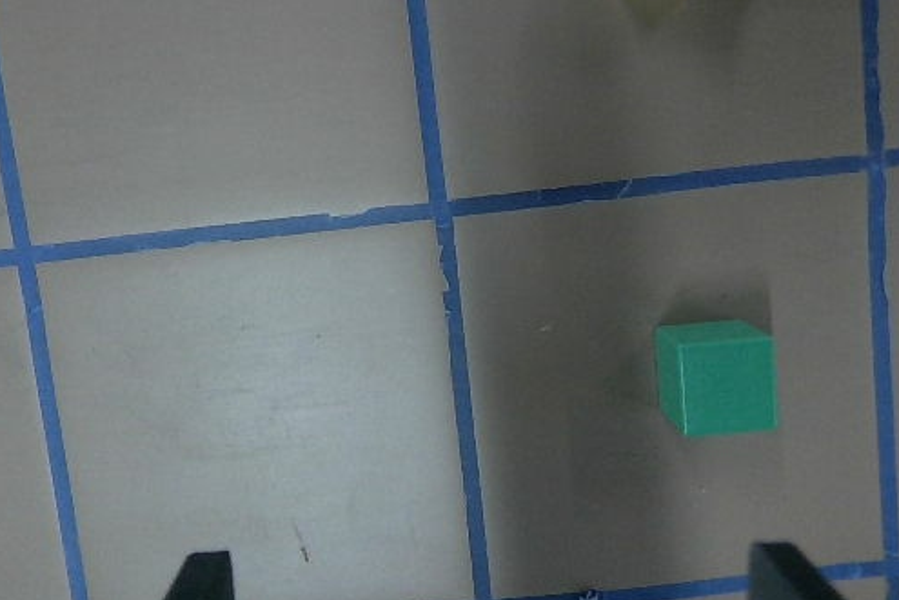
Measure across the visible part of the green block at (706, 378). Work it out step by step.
Physical size ~ 6.1 cm
Endpoints: (657, 381), (775, 374)
Apparent size = sqrt((775 - 657)**2 + (381 - 374)**2) = 118 px
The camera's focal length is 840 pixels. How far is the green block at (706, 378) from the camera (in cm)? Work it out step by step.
Depth = focal length * physical size / apparent size = 840 * 6.1 / 118 = 43.4 cm
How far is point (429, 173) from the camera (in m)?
0.467
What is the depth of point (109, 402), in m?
0.487
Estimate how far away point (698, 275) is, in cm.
47.1
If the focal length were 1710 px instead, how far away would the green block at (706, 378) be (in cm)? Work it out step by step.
Depth = focal length * physical size / apparent size = 1710 * 6.1 / 118 = 88.4 cm
